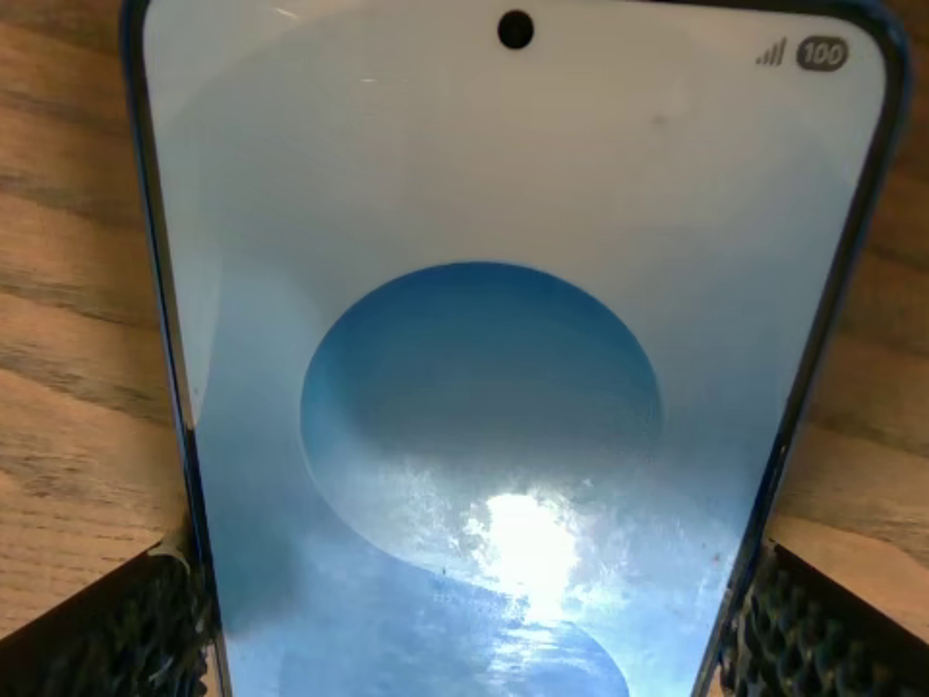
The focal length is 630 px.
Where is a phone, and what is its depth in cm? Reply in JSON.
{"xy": [511, 202], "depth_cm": 6.3}
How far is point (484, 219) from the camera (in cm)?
6.4
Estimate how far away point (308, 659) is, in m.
0.09
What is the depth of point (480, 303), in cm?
6.7
